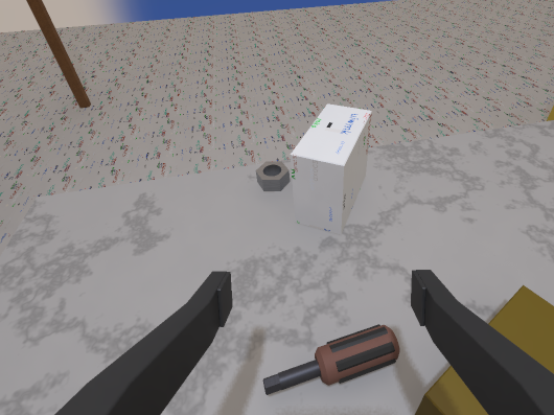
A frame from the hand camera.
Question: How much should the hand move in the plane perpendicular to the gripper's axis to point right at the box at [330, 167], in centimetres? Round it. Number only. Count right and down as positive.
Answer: (+1, -3)

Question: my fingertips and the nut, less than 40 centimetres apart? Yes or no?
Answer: Yes.

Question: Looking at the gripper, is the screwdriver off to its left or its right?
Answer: right

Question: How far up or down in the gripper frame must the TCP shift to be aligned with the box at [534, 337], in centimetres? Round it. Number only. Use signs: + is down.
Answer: +6

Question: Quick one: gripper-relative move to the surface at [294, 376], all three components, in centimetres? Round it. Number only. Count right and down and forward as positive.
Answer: (-2, +8, +4)

